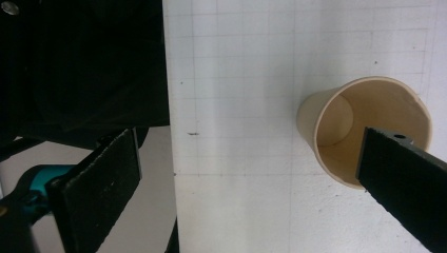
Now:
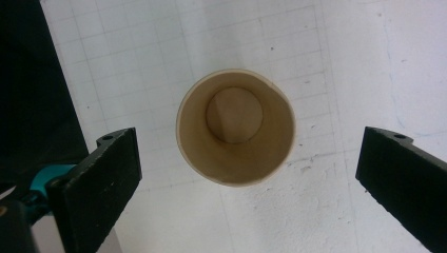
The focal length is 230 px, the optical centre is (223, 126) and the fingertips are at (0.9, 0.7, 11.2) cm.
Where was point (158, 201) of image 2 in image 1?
[228, 188]
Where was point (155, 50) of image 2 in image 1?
[263, 41]
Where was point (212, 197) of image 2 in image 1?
[281, 193]
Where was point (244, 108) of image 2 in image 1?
[336, 113]
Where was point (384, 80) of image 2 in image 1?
out of view
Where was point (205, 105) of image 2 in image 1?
[299, 106]
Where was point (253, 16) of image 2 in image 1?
[366, 27]
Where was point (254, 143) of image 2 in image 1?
[339, 149]
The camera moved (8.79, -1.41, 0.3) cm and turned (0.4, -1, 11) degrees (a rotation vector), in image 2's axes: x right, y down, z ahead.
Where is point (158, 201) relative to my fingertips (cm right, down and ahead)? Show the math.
Match in image 1: (228, 188)
Lens distortion: small
With the camera's turn undone = (228, 188) rotated by (-0.4, 1, -11) degrees = (244, 187)
Shift in x = 244 - 158 = 86 px
Pixels from centre = 244 - 223 = 21 px
Depth = (focal length * move right - pixels from centre * move ahead) / shift = (230 * 8.79 - 21 * 0.3) / 86 = (2021.7 - 6.3) / 86 = 2015.4 / 86 = 23.4 cm
Right of the camera ~ -6.6 cm
Down from the camera ~ 7.8 cm
Offset = (right, down, depth) - fingertips = (-6.6, 7.8, 23.4) - (0.9, 0.7, 11.2) = (-7.5, 7.1, 12.2) cm
Between the fingers? no
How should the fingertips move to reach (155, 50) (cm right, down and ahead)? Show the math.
Match in image 1: (263, 41)
Lens distortion: small
With the camera's turn undone = (263, 41) rotated by (-0.4, 1, -11) degrees = (250, 36)
Shift in x = 250 - 155 = 95 px
Pixels from centre = 250 - 223 = 27 px
Depth = (focal length * move right - pixels from centre * move ahead) / shift = (230 * 8.79 - 27 * 0.3) / 95 = (2021.7 - 8.1) / 95 = 2013.6 / 95 = 21.2 cm
Right of the camera = (x - centre x) * depth / focal length = (155 - 223) * 21.2 / 230 = -6.3 cm
Down from the camera = (y - centre y) * depth / focal length = (50 - 126) * 21.2 / 230 = -7.0 cm
Offset = (right, down, depth) - fingertips = (-6.3, -7.0, 21.2) - (0.9, 0.7, 11.2) = (-7.2, -7.7, 10.0) cm
Between the fingers? no
